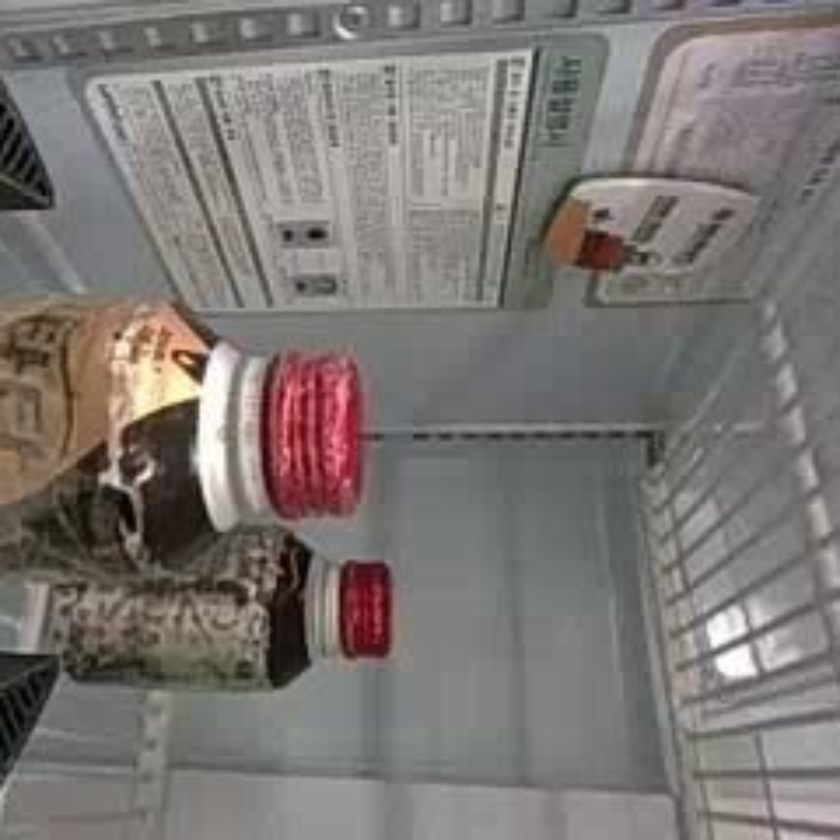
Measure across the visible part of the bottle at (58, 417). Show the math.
Physical span ≈ 6.1 cm
Edges: (56, 295), (62, 578)
Apparent span = sqrt((62 - 56)^2 + (578 - 295)^2) = 283 px
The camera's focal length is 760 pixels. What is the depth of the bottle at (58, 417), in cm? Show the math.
Distance = focal length * physical span / apparent span = 760 * 6.1 / 283 = 16.4 cm
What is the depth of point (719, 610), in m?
0.33
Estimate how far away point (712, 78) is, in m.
0.22
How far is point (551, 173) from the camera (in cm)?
26.1
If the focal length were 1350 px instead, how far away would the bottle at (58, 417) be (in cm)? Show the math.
Distance = focal length * physical span / apparent span = 1350 * 6.1 / 283 = 29.1 cm
